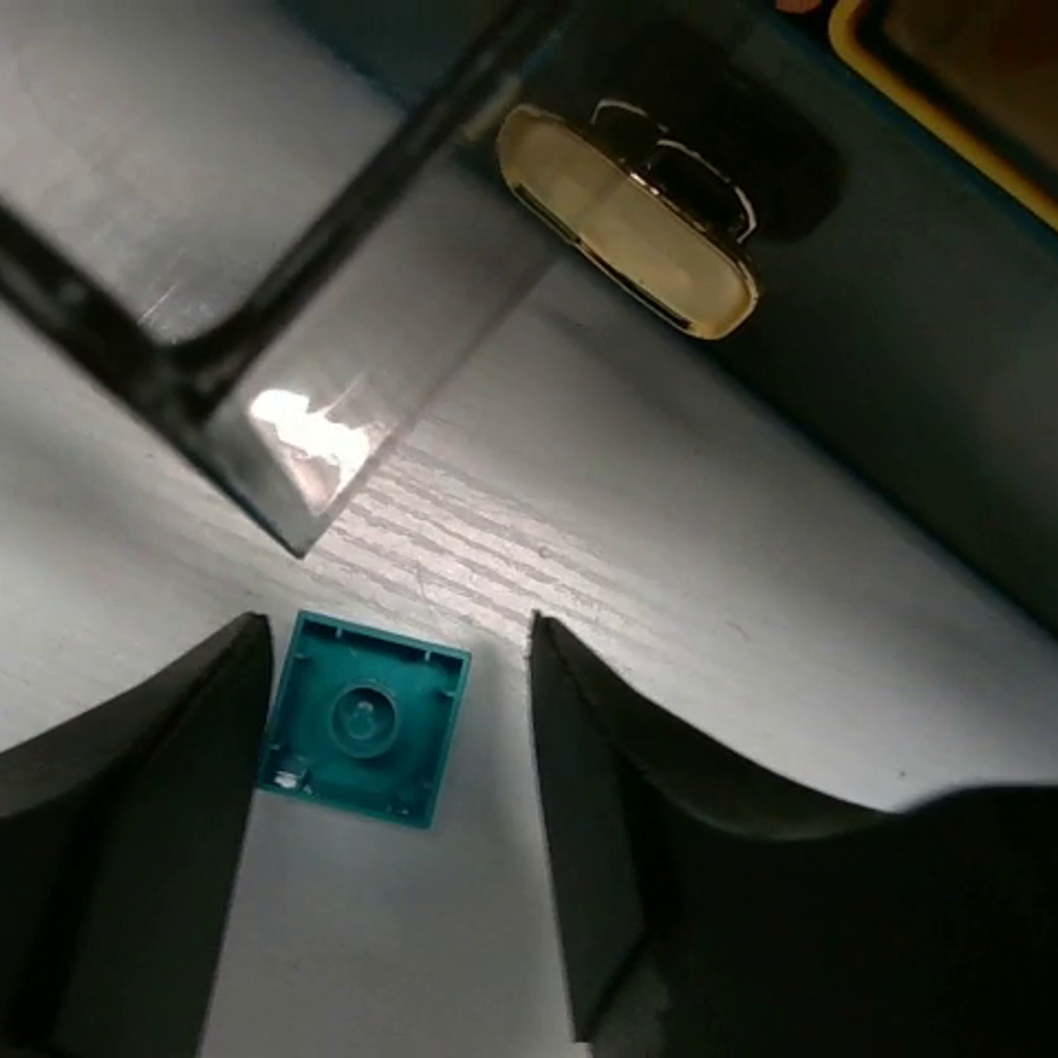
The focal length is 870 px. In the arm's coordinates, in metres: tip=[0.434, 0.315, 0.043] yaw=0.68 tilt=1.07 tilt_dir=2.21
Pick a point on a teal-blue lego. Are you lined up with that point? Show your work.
Teal-blue lego: pixel (369, 695)
Going straight down, the gripper lands at: (398, 639)
Gap right in the image ≈ -0.005 m
Gap up in the image ≈ -0.009 m
Image right, in the arm's axes = (cos(yaw), sin(yaw)) = (cos(0.68), sin(0.68)) = (0.778, 0.629)
Image up, in the arm's axes = (-sin(yaw), cos(yaw)) = (-0.629, 0.778)
Move = gap right * image right + gap up * image up = -0.005 * (0.778, 0.629) + (-0.009) * (-0.629, 0.778) = (0.002, -0.010) m
New position = tip + move = (0.434, 0.315) + (0.002, -0.010) = (0.436, 0.305) m
Distance to move = sqrt(0.002^2 + (-0.010)^2) = 0.010 m
Lined up (within 0.02 m)? 0.010 < 0.02, so yes
